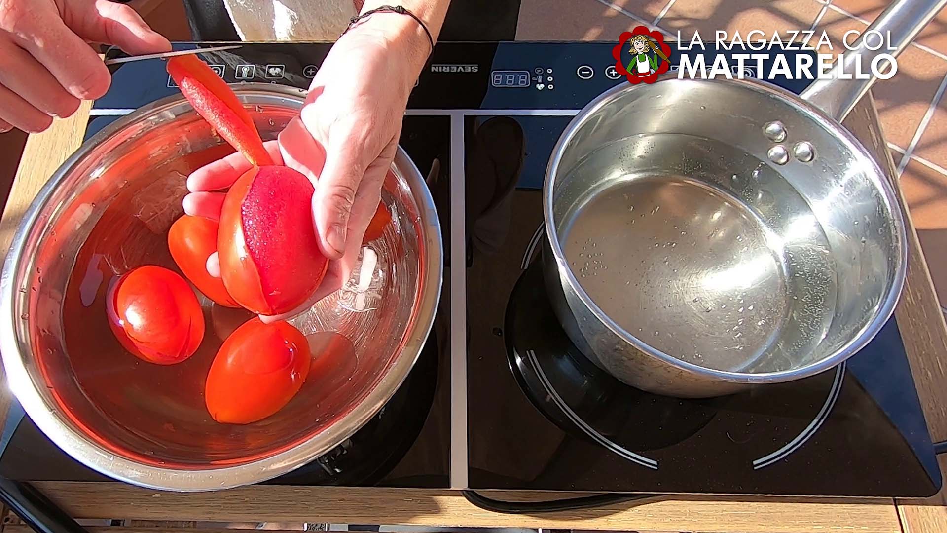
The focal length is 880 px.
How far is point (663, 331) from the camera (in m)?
0.543
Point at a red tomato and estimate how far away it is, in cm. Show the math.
Location: (270, 242)
Opposite edges: (266, 168), (273, 314)
Span in pixels = sqrt((273 - 266)^2 + (314 - 168)^2) = 146 px
Physical span: about 7.4 cm
Distance from the camera = focal length * physical span / span in pixels = 880 * 7.4 / 146 = 44.6 cm
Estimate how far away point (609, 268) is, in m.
0.562
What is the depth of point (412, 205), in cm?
51.1
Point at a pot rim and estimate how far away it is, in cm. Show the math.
Location: (690, 366)
Opposite edges: (543, 187), (903, 281)
Span in pixels = sqrt((903 - 543)^2 + (281 - 187)^2) = 372 px
Physical span: about 20.3 cm
Distance from the camera = focal length * physical span / span in pixels = 880 * 20.3 / 372 = 48.0 cm
